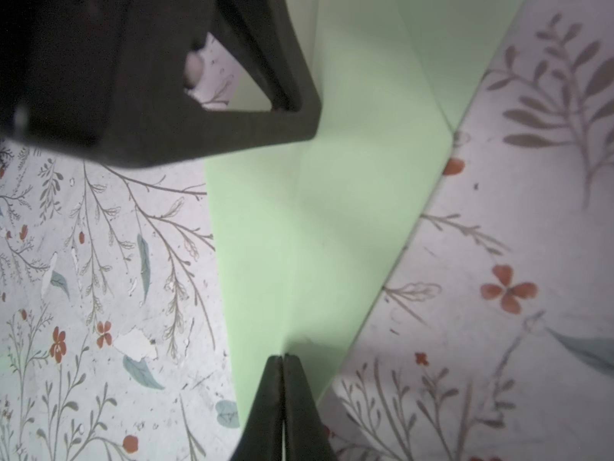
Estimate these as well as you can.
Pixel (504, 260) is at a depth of 8.2 cm.
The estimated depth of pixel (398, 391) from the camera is 8.7 cm.
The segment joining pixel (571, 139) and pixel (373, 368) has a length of 8.7 cm.
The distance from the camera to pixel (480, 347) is 8.2 cm.
